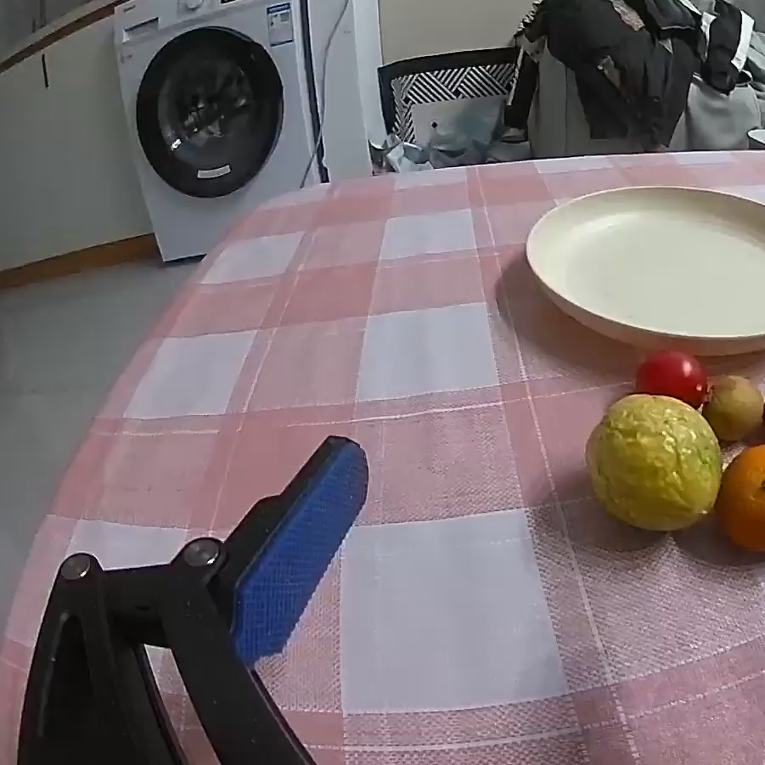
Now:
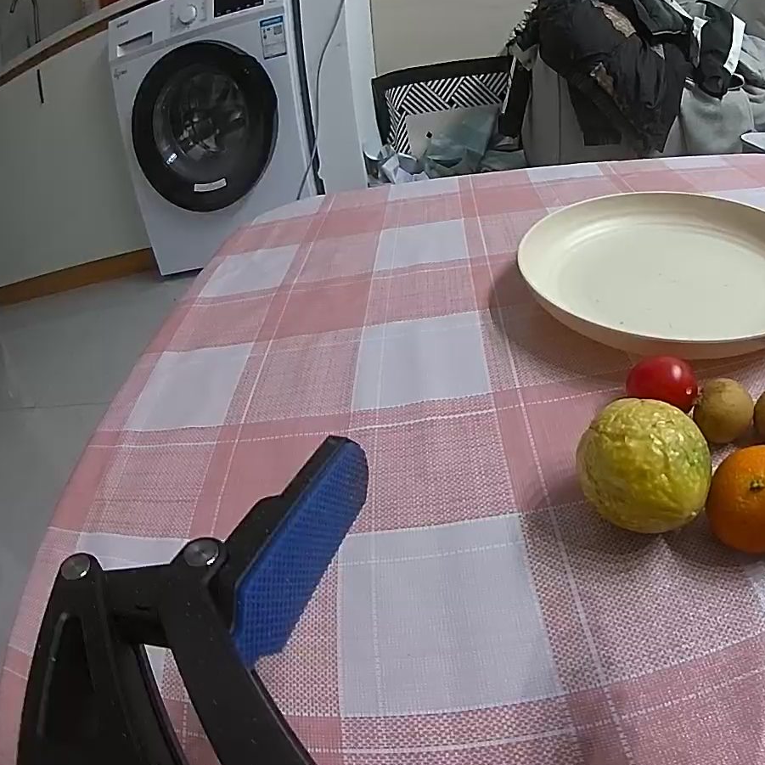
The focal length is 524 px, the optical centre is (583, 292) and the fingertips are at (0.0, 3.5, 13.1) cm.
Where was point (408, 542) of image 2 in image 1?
[414, 536]
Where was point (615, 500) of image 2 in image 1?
[625, 497]
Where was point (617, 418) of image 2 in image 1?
[629, 414]
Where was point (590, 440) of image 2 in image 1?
[601, 435]
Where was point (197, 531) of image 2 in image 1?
[197, 523]
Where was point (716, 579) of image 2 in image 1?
[723, 578]
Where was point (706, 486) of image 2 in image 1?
[717, 485]
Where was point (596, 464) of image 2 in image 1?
[607, 460]
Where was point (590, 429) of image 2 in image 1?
[601, 424]
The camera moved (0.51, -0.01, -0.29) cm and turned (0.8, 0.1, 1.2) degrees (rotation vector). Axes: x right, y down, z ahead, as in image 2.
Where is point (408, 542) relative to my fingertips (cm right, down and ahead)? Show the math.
In image 1: (414, 536)
Lens distortion: too large to triangulate
Depth ~ 20.5 cm
Right of the camera ~ -7.8 cm
Down from the camera ~ 11.2 cm
From the fingertips = (right, down, depth) - fingertips = (-7.8, 11.2, 20.5) - (0.0, 3.5, 13.1) = (-7.8, 7.7, 7.4) cm
Is that point where the fingertips would close? no
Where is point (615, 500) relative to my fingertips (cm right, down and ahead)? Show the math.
In image 1: (625, 497)
Lens distortion: small
Corrected for the turn = (625, 497) rotated by (-0.8, -0.1, -1.2) degrees = (629, 505)
Shift in x = 629 - 615 = 14 px
Pixels from centre = 629 - 583 = 46 px
Depth = (focal length * move right - pixels from centre * move ahead) / shift = (524 * 0.51 - 46 * (-0.29)) / 14 = (267.24 - (-13.34)) / 14 = 280.58 / 14 = 20.0 cm
Right of the camera ~ 1.3 cm
Down from the camera ~ 8.4 cm
From the fingertips = (right, down, depth) - fingertips = (1.3, 8.4, 20.0) - (0.0, 3.5, 13.1) = (1.3, 4.9, 6.9) cm
Is that point where the fingertips would close? no
